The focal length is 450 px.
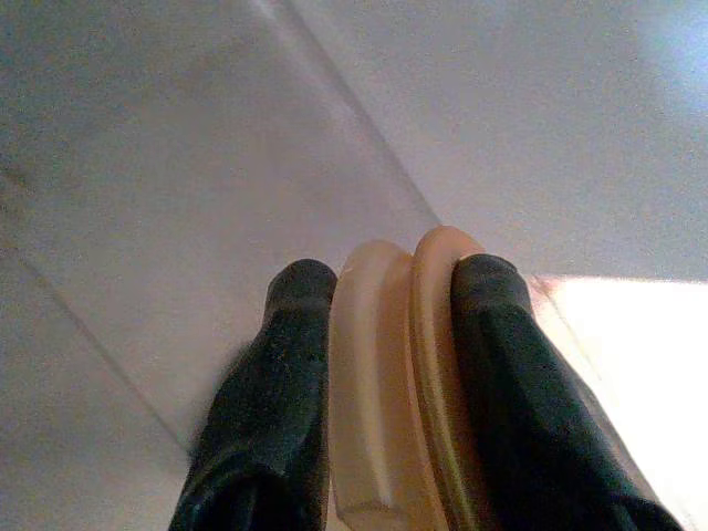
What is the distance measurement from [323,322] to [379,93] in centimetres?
58.5

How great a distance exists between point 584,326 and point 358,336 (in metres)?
0.803

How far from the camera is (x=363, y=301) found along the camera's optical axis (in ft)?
0.279

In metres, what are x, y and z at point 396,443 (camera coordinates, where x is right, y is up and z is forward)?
(0.006, -0.026, 0.064)

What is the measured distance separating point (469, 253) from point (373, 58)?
528 mm

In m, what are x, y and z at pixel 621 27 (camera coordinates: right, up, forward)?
(0.161, 0.144, 0.274)

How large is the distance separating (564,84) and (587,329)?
1.829 feet

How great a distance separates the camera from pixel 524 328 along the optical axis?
6.8 cm

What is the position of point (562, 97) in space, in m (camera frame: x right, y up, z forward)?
(0.158, 0.127, 0.346)

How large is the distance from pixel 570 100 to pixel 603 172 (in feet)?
0.213

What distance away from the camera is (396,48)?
1.628 ft

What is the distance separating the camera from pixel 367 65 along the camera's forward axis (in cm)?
58.8

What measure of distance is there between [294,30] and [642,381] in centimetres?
82.6

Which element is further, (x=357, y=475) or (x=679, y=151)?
(x=679, y=151)

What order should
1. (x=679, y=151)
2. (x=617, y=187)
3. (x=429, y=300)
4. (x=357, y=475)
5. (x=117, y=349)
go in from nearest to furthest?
(x=357, y=475) < (x=429, y=300) < (x=679, y=151) < (x=617, y=187) < (x=117, y=349)

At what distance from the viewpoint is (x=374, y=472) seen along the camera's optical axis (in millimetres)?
62

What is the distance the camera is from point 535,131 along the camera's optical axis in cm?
39.3

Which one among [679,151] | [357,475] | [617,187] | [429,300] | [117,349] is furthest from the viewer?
[117,349]

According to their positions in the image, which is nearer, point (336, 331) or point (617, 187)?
point (336, 331)

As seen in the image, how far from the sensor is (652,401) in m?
0.804

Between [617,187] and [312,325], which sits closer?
[312,325]

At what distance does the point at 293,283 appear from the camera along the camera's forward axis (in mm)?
90

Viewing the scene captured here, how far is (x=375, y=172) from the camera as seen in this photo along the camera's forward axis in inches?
27.01
